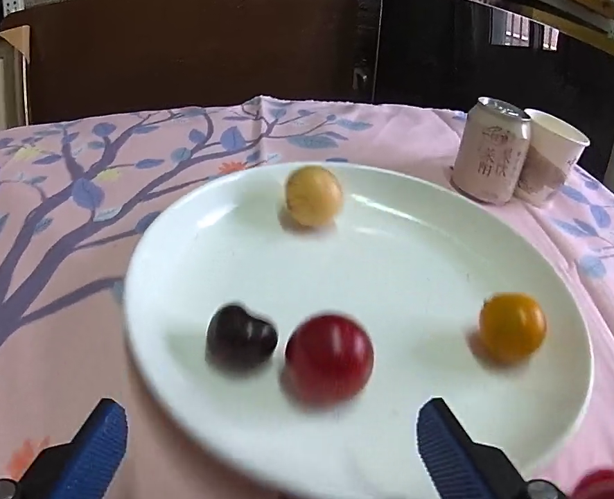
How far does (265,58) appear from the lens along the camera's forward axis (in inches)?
39.01

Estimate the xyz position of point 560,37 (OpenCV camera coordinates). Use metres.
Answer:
(0.771, -0.656, 1.005)

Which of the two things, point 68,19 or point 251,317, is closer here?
point 251,317

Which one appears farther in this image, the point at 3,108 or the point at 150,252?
the point at 3,108

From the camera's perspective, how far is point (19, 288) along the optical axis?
0.732ft

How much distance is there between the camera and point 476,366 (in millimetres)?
212

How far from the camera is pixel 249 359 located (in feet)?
0.601

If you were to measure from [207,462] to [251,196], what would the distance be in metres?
0.182

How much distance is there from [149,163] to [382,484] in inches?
12.62

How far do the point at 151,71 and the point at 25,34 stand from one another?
0.342m

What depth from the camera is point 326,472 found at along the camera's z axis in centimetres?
15.6

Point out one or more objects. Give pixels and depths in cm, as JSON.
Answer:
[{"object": "red fruit", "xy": [329, 357], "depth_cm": 16.9}, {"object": "white plate", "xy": [416, 281], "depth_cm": 26.5}, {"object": "pink drink can", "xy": [493, 149], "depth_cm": 35.4}, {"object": "paper cup", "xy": [551, 153], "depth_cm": 35.6}, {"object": "dark cherry", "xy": [241, 337], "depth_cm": 18.2}, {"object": "pale yellow fruit", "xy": [312, 196], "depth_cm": 27.7}]

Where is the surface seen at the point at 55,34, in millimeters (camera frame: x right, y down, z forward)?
(-590, -543, 811)

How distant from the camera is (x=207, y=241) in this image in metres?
0.256

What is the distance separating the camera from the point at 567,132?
37.3cm

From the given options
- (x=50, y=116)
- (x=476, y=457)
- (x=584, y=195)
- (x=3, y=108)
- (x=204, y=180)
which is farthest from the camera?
(x=50, y=116)

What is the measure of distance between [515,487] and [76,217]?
0.310m

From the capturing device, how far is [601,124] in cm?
118.9
